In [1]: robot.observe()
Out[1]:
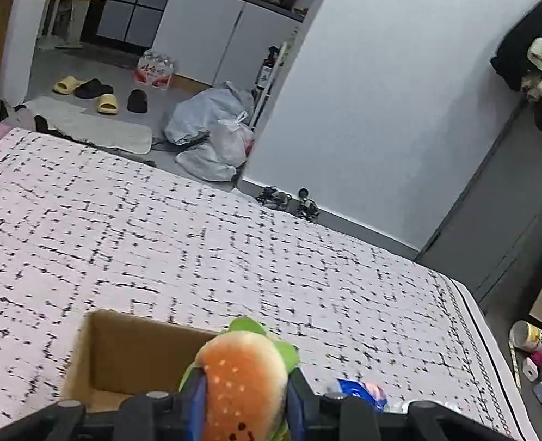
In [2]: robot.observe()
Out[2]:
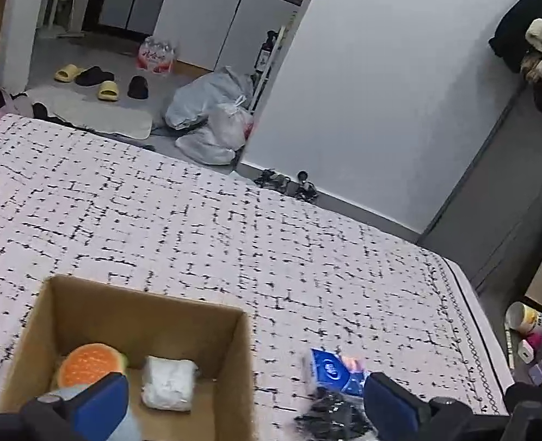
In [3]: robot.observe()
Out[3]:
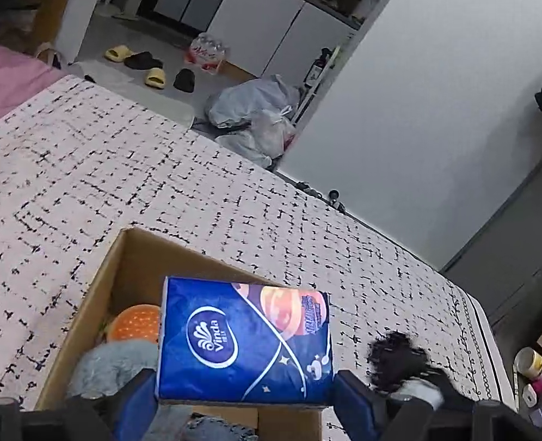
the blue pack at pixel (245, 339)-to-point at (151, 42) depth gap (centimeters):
234.1
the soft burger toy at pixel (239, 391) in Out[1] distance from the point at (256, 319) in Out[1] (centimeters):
34.7
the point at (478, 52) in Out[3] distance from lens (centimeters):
131.1
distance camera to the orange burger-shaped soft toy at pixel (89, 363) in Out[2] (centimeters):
27.2
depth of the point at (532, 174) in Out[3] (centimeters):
149.5
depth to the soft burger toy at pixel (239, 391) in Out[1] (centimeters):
11.9
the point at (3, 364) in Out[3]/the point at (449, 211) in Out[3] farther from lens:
point at (449, 211) in Out[3]
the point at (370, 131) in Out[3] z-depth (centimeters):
155.6
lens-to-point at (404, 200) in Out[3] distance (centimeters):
167.6
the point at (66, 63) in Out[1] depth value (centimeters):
230.9
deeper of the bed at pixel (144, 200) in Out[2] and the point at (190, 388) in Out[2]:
bed at pixel (144, 200) in Out[2]
